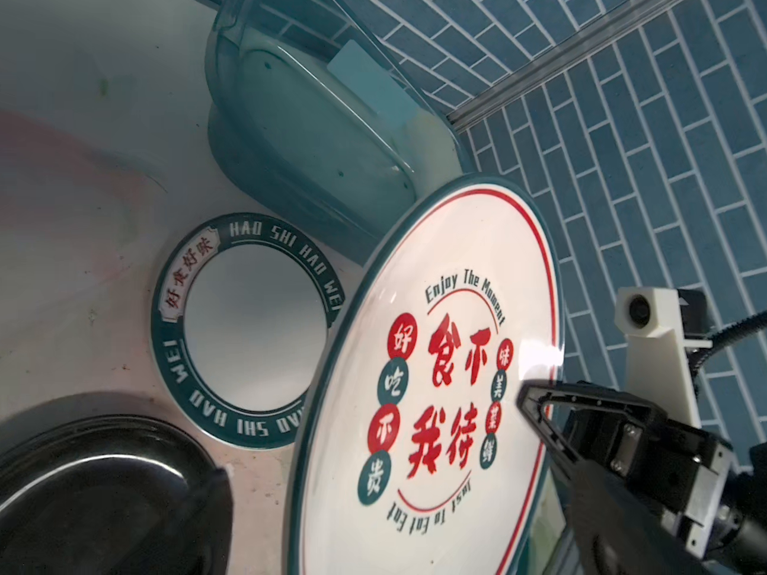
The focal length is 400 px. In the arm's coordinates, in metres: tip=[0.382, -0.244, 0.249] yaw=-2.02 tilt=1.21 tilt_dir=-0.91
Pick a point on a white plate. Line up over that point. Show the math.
White plate: pixel (421, 454)
Where the gripper would land: (318, 488)
Offset right in the picture: about 0.067 m
Offset up in the picture: about 0.012 m
Picture right, in the arm's axes = (cos(yaw), sin(yaw)) = (cos(-2.02), sin(-2.02)) = (-0.434, -0.901)
Picture up, in the arm's axes = (-sin(yaw), cos(yaw)) = (0.901, -0.434)
Move = offset right * picture right + offset up * picture up = 0.067 * (-0.434, -0.901) + 0.012 * (0.901, -0.434) = (-0.018, -0.066) m
Goal = tip + move = (0.382, -0.244) + (-0.018, -0.066) = (0.364, -0.310) m
Distance to move = sqrt((-0.018)^2 + (-0.066)^2) = 0.068 m
Lined up before the move (within 0.02 m)? 0.068 >= 0.02, so no
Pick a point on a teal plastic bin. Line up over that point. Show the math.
Teal plastic bin: pixel (329, 139)
Where the gripper would land: (318, 488)
Offset right in the picture: about 0.136 m
Offset up in the picture: about 0.349 m
Picture right, in the arm's axes = (cos(yaw), sin(yaw)) = (cos(-2.02), sin(-2.02)) = (-0.434, -0.901)
Picture up, in the arm's axes = (-sin(yaw), cos(yaw)) = (0.901, -0.434)
Move = offset right * picture right + offset up * picture up = 0.136 * (-0.434, -0.901) + 0.349 * (0.901, -0.434) = (0.255, -0.274) m
Goal = tip + move = (0.382, -0.244) + (0.255, -0.274) = (0.637, -0.518) m
Distance to move = sqrt(0.255^2 + (-0.274)^2) = 0.374 m
Lined up before the move (within 0.02 m)? 0.374 >= 0.02, so no
